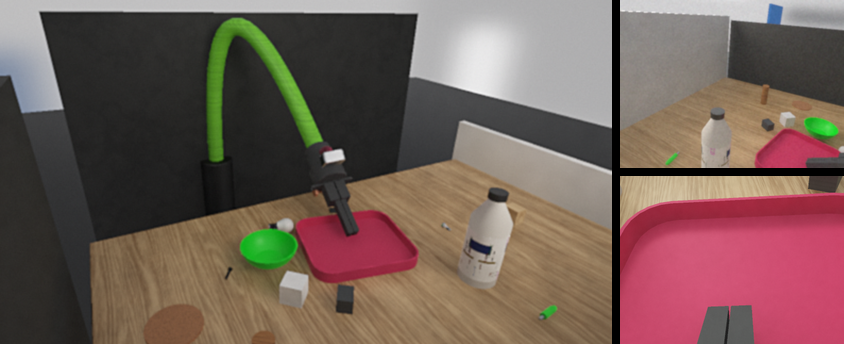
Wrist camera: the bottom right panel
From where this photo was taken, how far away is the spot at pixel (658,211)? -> Looking through the camera, the spot at pixel (658,211) is about 0.222 m away.
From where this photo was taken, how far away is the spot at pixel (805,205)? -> Looking through the camera, the spot at pixel (805,205) is about 0.204 m away.
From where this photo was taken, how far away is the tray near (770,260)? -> Looking through the camera, the tray near (770,260) is about 0.182 m away.
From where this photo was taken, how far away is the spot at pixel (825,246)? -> Looking through the camera, the spot at pixel (825,246) is about 0.183 m away.
